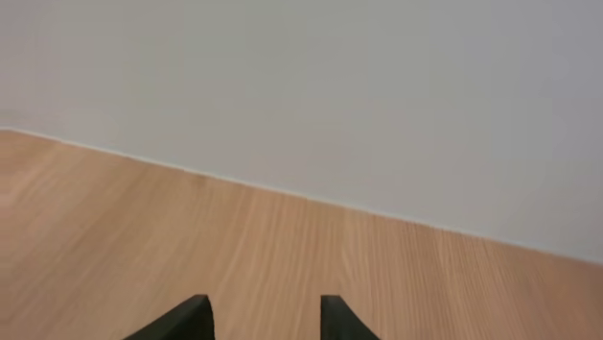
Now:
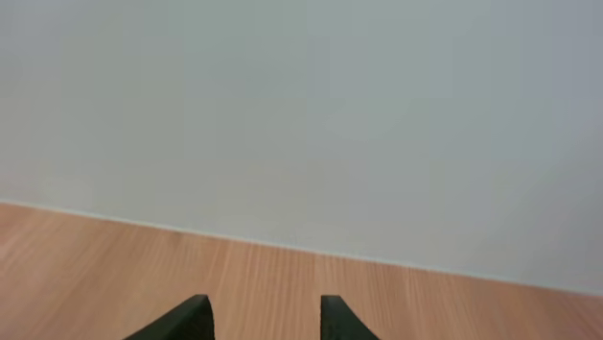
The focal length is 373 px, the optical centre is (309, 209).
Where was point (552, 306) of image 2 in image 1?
[595, 282]
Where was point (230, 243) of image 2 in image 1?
[256, 191]
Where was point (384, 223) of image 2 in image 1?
[422, 179]
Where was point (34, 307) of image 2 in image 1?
[55, 238]
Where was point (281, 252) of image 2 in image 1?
[309, 204]
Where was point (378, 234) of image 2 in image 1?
[414, 192]
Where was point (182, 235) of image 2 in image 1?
[206, 180]
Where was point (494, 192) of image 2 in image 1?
[548, 152]
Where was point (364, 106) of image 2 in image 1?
[417, 42]
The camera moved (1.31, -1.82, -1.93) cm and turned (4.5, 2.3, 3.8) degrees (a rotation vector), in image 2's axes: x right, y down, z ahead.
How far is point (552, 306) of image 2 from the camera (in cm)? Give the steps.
Match in image 1: (595, 282)
Lens distortion: small
With the camera's turn undone = (595, 282) rotated by (-4.5, -2.3, -3.8) degrees = (581, 292)
Disparity in x = 581 - 552 = 29 px
Pixels from centre = 581 - 309 = 272 px
Depth = (focal length * move right - pixels from centre * move ahead) / disparity = (373 * 1.31 - 272 * (-1.93)) / 29 = (488.63 - (-524.96)) / 29 = 1013.59 / 29 = 35.0 cm
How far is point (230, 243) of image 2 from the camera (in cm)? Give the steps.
Match in image 1: (256, 191)
Lens distortion: small
With the camera's turn undone = (256, 191) rotated by (-4.5, -2.3, -3.8) degrees = (241, 224)
Disparity in y = 224 - 243 = -19 px
Pixels from centre = 224 - 209 = 15 px
Depth = (focal length * move down - pixels from centre * move ahead) / disparity = (373 * (-1.82) - 15 * (-1.93)) / (-19) = (-678.86 - (-28.95)) / (-19) = -649.91 / (-19) = 34.2 cm
